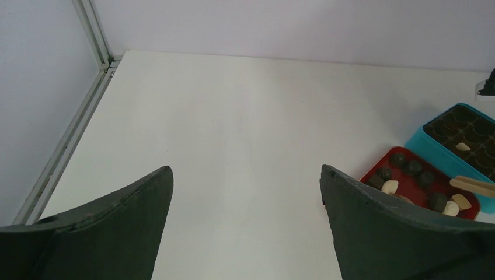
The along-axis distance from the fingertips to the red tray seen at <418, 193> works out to 13.0 centimetres.
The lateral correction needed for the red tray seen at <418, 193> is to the right.
